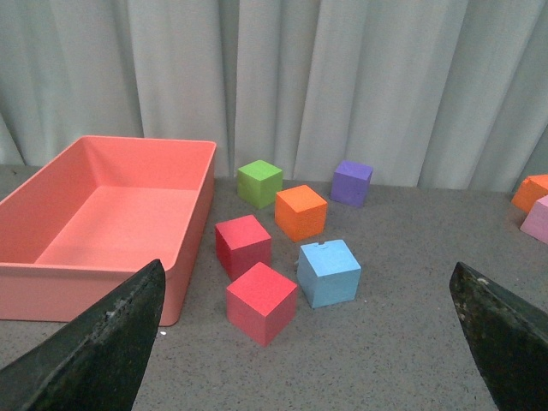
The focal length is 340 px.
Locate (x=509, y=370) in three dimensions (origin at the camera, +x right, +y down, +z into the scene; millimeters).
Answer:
(54, 37, 78)

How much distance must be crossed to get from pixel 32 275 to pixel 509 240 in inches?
27.78

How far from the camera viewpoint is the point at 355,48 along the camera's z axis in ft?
1.909

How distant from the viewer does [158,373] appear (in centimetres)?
35.7

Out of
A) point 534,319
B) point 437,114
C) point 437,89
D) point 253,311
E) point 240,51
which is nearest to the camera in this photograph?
point 534,319

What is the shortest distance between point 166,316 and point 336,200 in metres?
0.393

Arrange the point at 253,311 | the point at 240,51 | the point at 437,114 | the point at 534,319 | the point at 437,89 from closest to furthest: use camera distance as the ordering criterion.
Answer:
1. the point at 534,319
2. the point at 253,311
3. the point at 240,51
4. the point at 437,89
5. the point at 437,114

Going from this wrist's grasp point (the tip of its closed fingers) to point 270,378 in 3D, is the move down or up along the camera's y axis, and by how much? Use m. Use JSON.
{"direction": "down", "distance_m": 0.159}

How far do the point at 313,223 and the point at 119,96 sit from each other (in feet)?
1.434

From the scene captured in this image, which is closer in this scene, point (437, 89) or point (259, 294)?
point (259, 294)

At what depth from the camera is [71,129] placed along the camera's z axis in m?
0.698

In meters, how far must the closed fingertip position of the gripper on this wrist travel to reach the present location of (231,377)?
0.306

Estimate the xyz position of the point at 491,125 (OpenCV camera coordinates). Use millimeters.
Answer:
(415, -162, 644)

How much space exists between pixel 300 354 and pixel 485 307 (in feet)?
1.092

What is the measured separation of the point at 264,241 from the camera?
0.464 meters

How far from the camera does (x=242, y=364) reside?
37.2cm

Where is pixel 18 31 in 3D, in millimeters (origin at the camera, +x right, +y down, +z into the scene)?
(-448, -315, 596)

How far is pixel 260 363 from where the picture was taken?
1.227 ft

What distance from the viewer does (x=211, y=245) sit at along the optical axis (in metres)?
0.536

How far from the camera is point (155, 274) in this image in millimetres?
92

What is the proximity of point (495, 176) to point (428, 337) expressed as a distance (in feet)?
1.590

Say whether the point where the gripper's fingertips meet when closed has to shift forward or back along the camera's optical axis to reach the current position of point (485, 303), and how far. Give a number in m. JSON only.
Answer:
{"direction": "back", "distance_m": 0.018}

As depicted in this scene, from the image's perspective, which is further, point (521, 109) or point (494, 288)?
point (521, 109)

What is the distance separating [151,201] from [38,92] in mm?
318

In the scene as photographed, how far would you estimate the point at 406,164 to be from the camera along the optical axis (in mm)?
700

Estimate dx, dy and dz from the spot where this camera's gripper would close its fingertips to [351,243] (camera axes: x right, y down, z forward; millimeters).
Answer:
(117, 35, 457)

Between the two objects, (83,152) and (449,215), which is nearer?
(83,152)
